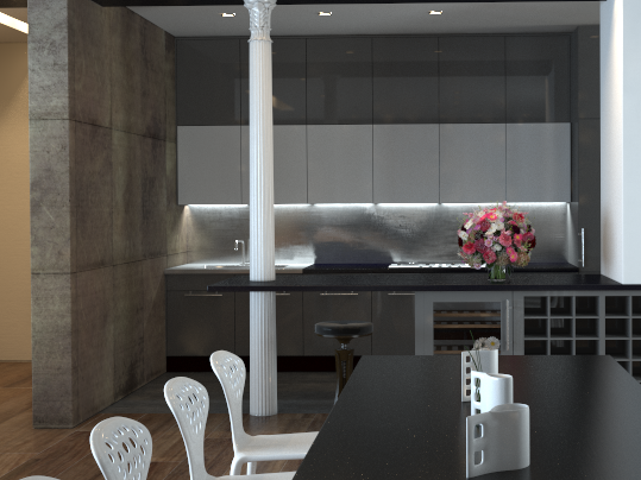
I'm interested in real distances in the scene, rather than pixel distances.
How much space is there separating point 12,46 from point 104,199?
311 cm

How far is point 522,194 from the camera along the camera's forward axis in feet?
30.7

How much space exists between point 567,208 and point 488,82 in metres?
1.42

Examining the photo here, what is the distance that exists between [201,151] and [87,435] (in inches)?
137

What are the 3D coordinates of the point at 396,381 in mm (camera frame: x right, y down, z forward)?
(315, 586, 4351)

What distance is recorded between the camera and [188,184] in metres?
9.73

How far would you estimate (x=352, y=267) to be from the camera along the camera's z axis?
364 inches

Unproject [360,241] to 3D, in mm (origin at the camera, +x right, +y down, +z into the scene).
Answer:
(383, 16, 9931)

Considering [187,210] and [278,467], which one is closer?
[278,467]

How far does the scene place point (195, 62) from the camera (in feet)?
31.8

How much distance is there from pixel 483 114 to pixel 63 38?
391 centimetres

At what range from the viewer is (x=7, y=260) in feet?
33.5

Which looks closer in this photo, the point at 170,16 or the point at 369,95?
the point at 170,16

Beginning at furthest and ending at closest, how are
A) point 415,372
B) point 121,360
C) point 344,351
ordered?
point 121,360 → point 344,351 → point 415,372

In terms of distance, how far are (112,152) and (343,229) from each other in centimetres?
271

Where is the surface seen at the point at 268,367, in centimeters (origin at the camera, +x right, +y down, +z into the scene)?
(-36, 89, 739)

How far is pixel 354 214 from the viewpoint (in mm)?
9930

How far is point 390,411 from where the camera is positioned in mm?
3736

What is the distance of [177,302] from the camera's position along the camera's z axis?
936 cm

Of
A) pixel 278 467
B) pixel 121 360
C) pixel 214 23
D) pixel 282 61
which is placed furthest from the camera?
pixel 282 61

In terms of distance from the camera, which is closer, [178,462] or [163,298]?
[178,462]

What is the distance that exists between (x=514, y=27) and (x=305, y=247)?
2.82 metres

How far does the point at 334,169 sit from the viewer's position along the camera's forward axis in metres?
9.56
